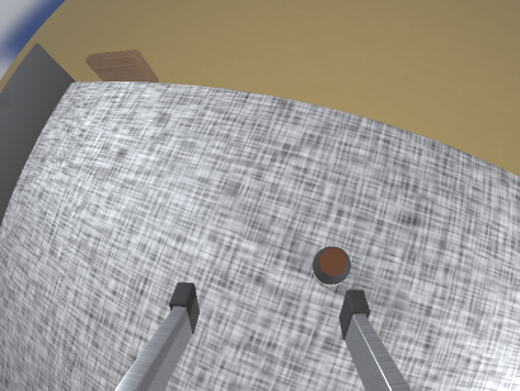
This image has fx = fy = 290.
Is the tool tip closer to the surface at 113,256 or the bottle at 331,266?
The bottle at 331,266.
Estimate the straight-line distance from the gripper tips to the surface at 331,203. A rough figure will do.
30 centimetres.
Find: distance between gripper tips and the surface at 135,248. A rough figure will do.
39 centimetres.
